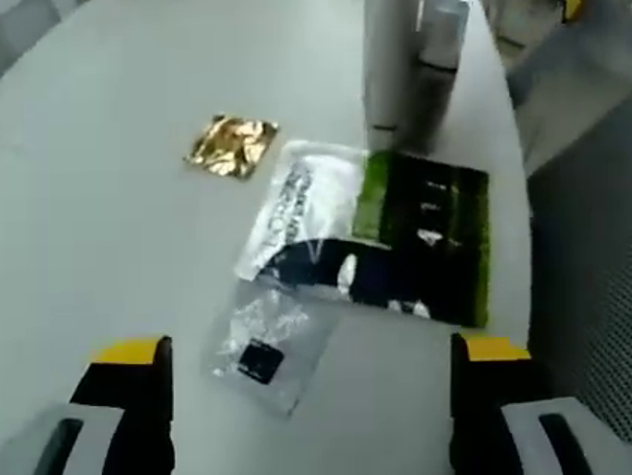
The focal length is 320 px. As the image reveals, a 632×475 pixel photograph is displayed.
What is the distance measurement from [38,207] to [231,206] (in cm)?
22.6

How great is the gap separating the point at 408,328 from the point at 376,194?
0.302 ft

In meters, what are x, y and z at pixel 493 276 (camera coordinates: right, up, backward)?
(0.116, -0.028, -0.184)

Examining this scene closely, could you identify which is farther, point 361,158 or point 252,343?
point 361,158

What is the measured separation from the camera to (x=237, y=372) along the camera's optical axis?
169mm

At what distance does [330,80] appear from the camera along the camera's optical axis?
0.918 feet

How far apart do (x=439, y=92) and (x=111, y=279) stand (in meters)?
0.261

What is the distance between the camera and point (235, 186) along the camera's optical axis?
8.99 inches

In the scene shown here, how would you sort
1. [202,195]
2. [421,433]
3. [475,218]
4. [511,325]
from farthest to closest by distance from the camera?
[202,195] → [475,218] → [511,325] → [421,433]

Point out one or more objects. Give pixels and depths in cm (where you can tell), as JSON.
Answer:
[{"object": "green-and-black packet", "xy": [427, 236], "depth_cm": 19.8}, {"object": "clear sachet", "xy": [267, 351]}, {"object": "tall white tube", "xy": [390, 21], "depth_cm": 13.2}, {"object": "white table", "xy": [90, 134], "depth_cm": 27.5}, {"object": "white pouch", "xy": [307, 209], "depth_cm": 21.3}]

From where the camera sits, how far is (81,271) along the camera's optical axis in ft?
0.657

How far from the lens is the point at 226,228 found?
212mm

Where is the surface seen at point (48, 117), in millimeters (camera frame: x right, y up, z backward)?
(-380, 158, -307)

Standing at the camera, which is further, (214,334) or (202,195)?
(202,195)

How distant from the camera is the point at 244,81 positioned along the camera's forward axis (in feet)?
0.946

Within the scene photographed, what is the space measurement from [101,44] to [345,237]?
56.8 centimetres

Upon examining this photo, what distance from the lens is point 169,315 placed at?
18.6cm

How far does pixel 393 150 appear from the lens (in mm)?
226
